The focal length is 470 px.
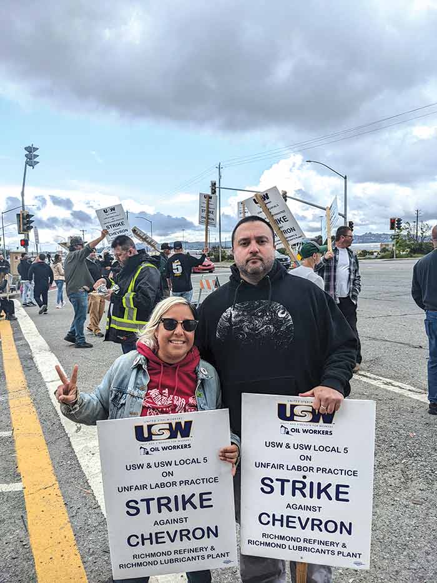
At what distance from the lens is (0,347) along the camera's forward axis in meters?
8.77

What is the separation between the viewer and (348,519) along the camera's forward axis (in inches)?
79.9

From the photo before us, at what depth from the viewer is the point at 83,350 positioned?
834 cm

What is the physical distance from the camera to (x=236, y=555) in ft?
6.92

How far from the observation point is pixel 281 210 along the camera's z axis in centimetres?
614

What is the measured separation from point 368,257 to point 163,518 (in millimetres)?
58504

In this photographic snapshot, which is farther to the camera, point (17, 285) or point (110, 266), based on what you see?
point (17, 285)

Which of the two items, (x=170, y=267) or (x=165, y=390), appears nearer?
(x=165, y=390)

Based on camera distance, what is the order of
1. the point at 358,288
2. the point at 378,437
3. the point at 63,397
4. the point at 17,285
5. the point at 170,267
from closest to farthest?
the point at 63,397
the point at 378,437
the point at 358,288
the point at 170,267
the point at 17,285

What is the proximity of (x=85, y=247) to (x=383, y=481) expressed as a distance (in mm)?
6610

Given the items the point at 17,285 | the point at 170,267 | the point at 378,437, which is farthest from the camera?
the point at 17,285

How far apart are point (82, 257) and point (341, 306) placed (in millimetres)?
4837

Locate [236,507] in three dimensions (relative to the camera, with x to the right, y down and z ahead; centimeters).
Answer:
(9, 106, 231)

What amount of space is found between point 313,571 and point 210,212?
8651 mm

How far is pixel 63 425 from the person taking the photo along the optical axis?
455cm

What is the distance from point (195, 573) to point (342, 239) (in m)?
5.26

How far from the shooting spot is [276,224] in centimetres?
616

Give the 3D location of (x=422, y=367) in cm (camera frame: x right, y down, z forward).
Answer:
(274, 102, 626)

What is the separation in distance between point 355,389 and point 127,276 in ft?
9.55

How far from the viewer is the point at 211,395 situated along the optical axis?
7.14 feet

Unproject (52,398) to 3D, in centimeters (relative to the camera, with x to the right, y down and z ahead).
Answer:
(-190, 122, 536)

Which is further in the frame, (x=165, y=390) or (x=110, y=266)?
(x=110, y=266)

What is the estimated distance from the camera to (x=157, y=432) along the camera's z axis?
2027mm
